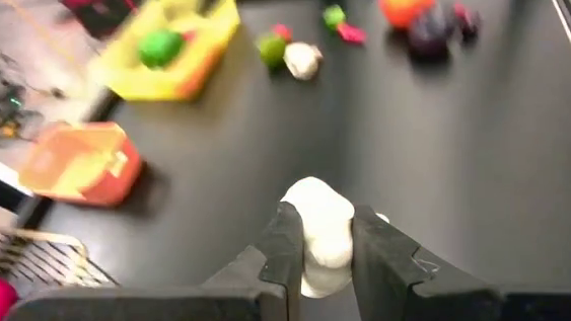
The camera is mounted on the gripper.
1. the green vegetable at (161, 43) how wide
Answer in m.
0.077
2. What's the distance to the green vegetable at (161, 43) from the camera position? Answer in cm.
55.4
